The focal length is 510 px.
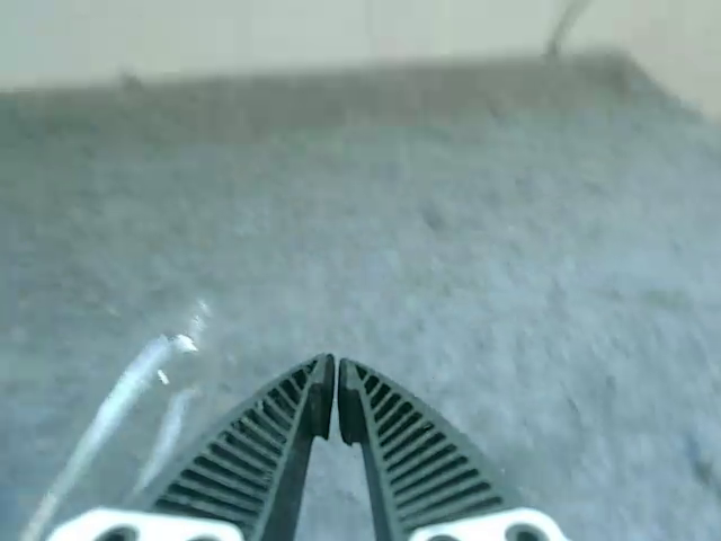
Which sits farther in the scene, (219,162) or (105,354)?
(219,162)

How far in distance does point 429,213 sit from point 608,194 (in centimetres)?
13.4

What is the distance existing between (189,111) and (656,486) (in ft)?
1.241

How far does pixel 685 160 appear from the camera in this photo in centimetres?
40.0

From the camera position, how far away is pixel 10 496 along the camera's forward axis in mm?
189

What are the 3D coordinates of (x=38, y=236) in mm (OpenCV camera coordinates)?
(-188, -19, 286)

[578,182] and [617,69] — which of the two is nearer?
[578,182]

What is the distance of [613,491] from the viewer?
0.689 feet

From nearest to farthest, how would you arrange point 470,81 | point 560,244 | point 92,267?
point 92,267 → point 560,244 → point 470,81

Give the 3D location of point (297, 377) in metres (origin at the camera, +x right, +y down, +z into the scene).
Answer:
(-0.018, 0.025, 0.117)

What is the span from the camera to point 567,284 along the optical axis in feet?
0.961

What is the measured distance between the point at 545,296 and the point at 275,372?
15.3 cm

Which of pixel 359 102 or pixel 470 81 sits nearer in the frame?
pixel 359 102

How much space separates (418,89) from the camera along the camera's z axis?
17.59 inches

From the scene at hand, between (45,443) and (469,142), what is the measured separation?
326mm

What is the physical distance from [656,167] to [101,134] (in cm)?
40.9

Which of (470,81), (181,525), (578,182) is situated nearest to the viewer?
(181,525)

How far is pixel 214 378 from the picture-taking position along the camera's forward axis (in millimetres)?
232

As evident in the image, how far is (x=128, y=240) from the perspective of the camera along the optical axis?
28.9cm

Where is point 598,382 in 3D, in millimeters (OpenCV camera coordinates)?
(108, 54, 247)

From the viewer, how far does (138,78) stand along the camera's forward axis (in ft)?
1.298

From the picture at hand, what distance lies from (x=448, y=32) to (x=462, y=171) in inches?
6.26

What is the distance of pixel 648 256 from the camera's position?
316 millimetres
